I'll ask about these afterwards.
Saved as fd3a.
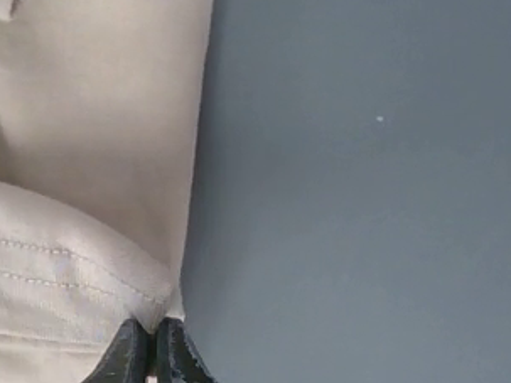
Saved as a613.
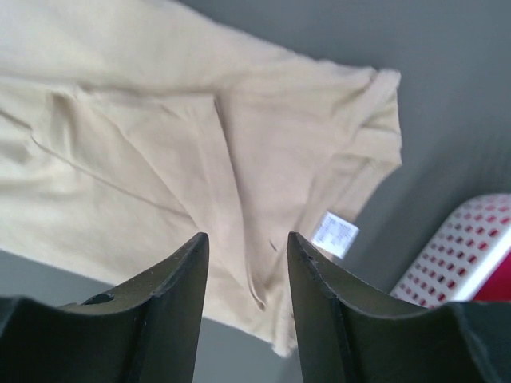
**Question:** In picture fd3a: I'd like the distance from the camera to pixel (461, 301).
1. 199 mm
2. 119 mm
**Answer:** 1. 199 mm

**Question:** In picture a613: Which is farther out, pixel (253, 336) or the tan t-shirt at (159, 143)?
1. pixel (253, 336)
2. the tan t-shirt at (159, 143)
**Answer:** 1. pixel (253, 336)

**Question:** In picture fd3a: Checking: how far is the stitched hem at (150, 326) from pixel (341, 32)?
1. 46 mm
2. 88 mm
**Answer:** 2. 88 mm

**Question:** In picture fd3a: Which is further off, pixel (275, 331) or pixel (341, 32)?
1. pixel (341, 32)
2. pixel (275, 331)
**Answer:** 2. pixel (275, 331)

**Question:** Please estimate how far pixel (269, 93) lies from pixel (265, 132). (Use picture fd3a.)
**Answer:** 10 mm.

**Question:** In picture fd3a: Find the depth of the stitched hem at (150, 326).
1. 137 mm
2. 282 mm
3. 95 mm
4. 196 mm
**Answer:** 1. 137 mm

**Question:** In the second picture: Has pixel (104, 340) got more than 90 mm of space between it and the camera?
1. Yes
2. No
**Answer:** 2. No

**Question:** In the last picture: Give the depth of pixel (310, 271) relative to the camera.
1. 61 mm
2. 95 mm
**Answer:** 2. 95 mm

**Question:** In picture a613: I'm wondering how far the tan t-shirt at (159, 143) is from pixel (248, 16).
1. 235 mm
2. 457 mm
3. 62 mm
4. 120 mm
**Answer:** 4. 120 mm

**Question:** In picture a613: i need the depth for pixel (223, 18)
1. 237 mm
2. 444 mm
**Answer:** 1. 237 mm

